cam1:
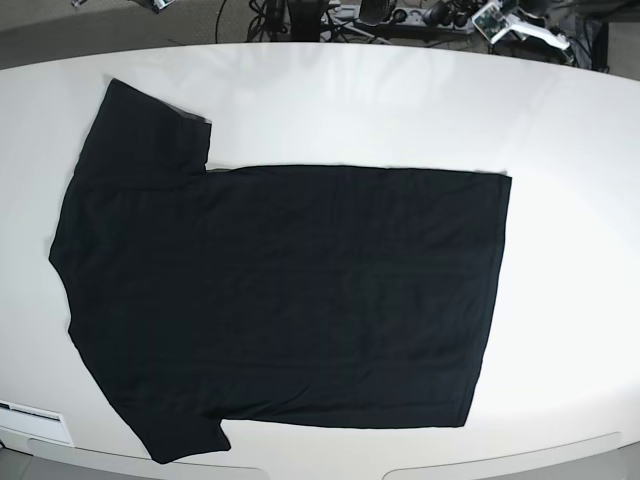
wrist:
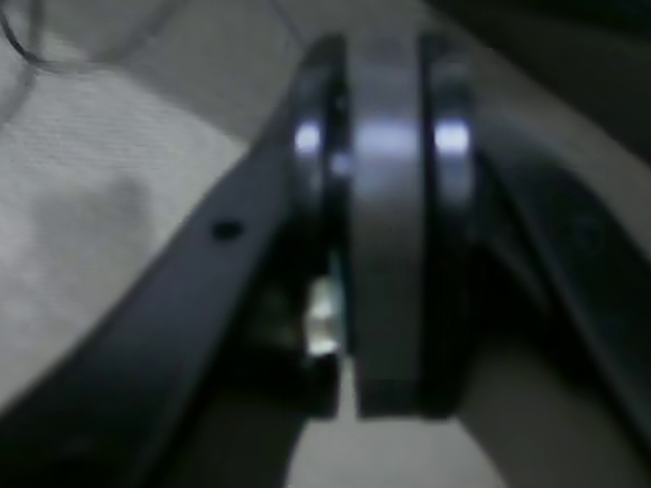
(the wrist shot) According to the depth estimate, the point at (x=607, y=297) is 7.3 centimeters from the camera.
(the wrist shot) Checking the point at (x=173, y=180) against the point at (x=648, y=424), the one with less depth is the point at (x=648, y=424).
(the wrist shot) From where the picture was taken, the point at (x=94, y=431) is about 6.3 centimeters away.
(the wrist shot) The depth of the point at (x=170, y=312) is 7.4 centimeters.
